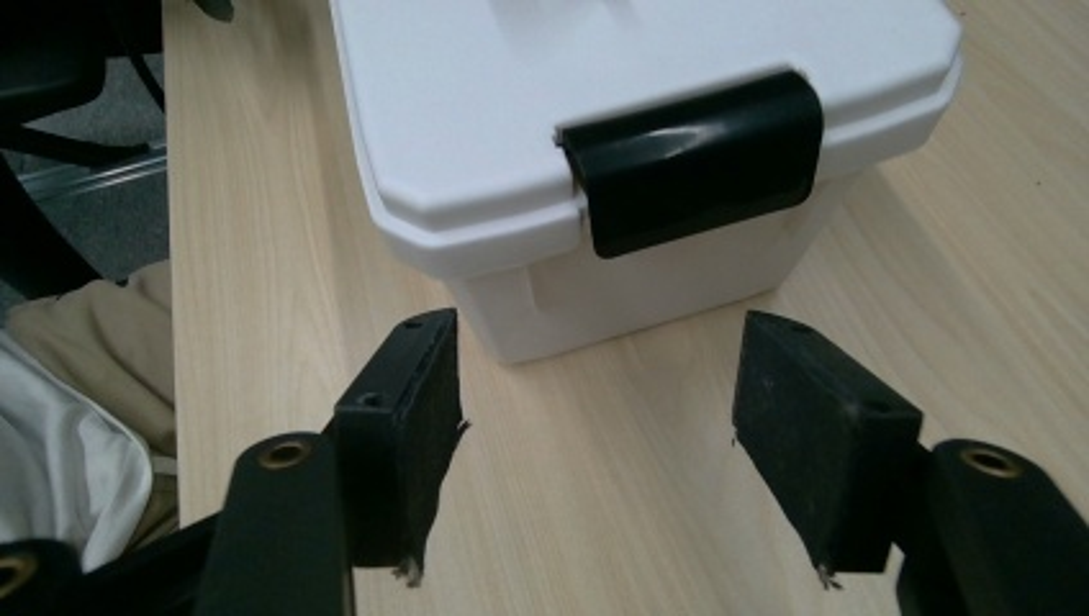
In this photo, which way should my eyes move to go from the black latch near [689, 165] to the lid, left or right? -> left
A mislabeled point sits on the black latch although it was supposed to mark the lid. Is the mistake an offset to the left or right? -> right
